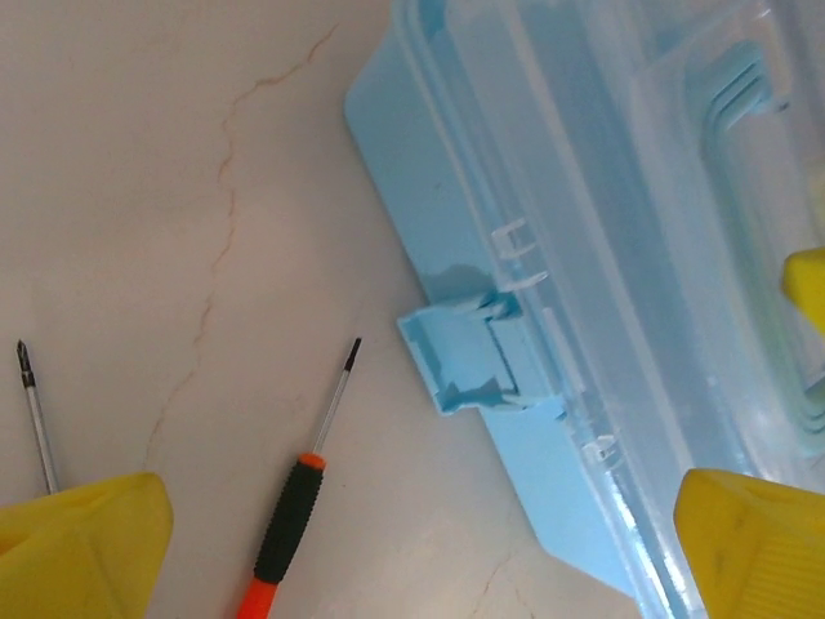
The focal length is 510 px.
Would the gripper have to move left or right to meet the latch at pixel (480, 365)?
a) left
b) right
b
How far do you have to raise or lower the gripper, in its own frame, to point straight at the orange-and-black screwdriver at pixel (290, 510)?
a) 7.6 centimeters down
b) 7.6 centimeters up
a
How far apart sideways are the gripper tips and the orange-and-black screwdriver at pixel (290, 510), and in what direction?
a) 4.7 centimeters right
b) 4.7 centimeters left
b
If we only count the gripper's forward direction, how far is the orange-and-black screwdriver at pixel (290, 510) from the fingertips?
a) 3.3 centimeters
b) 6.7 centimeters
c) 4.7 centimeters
b
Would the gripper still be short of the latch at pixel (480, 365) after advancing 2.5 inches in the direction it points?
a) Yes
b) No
a
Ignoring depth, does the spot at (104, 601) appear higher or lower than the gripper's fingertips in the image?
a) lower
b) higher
a
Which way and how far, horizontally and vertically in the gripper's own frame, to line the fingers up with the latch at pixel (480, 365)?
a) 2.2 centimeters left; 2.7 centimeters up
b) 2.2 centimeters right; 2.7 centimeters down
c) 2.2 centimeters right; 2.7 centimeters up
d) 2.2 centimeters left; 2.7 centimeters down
b
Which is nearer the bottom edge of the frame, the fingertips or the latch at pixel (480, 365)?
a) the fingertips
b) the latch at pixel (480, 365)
a
